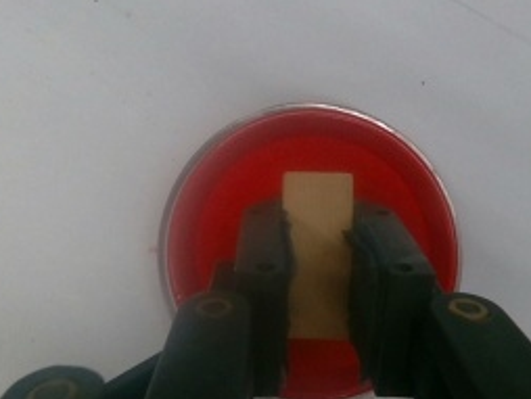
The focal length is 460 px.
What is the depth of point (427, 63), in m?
0.140
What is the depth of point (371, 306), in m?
0.078
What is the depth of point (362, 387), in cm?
11.4
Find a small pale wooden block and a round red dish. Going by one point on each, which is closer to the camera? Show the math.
Small pale wooden block: pixel (316, 193), depth ≈ 9.1 cm
Round red dish: pixel (306, 136), depth ≈ 12.1 cm
Depths: 9.1 < 12.1
Answer: small pale wooden block
